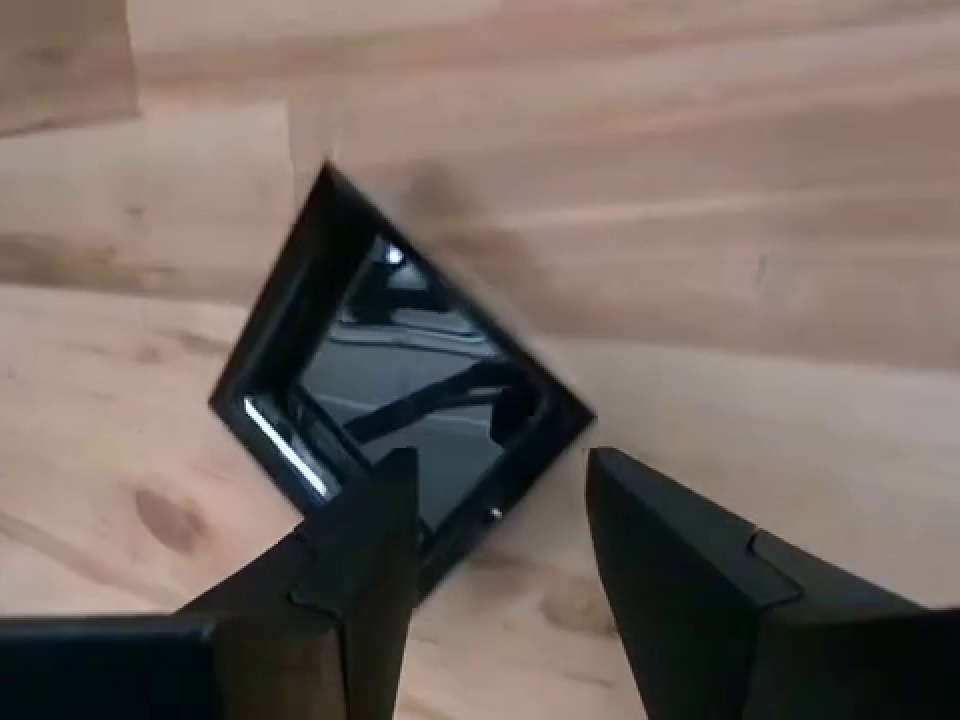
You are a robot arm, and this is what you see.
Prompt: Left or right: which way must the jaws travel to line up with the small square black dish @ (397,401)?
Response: left

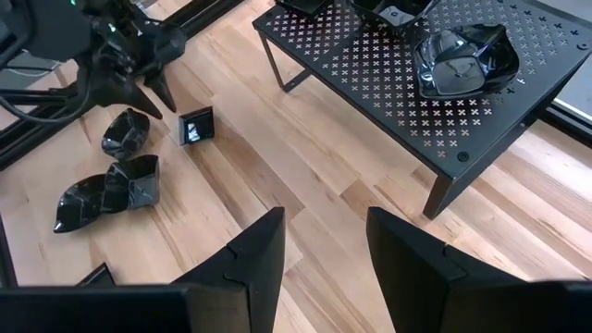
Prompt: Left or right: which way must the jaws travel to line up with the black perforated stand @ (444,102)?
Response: right

